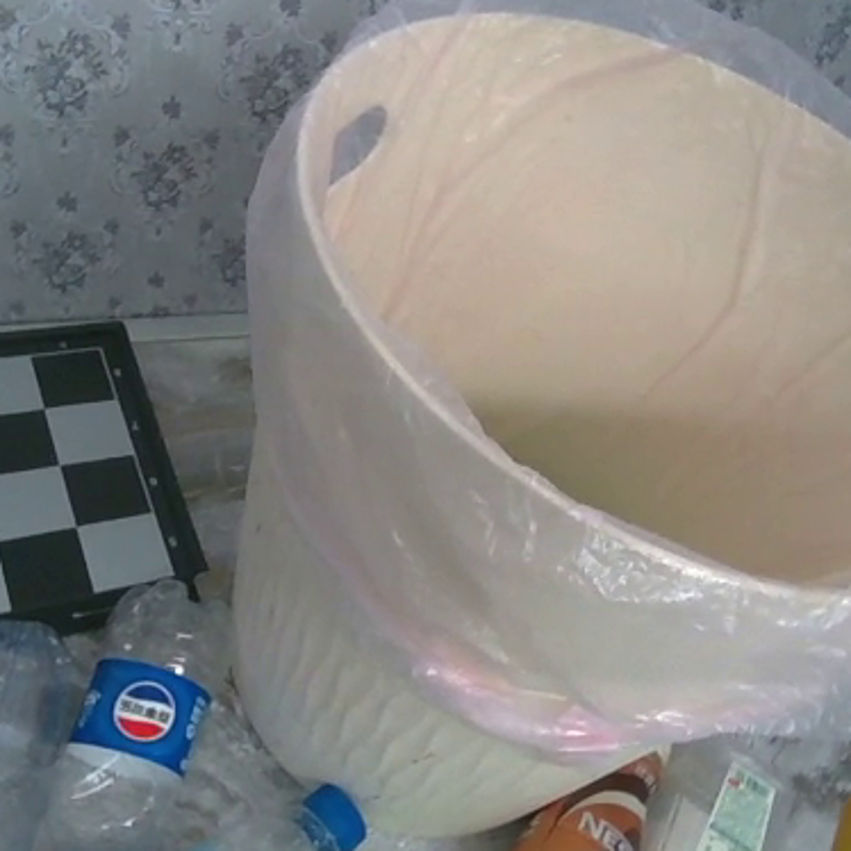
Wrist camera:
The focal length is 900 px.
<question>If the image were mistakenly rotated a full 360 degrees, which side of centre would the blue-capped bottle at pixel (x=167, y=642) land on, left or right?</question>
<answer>left</answer>
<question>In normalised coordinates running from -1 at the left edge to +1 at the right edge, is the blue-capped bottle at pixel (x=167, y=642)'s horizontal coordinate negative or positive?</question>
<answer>negative</answer>
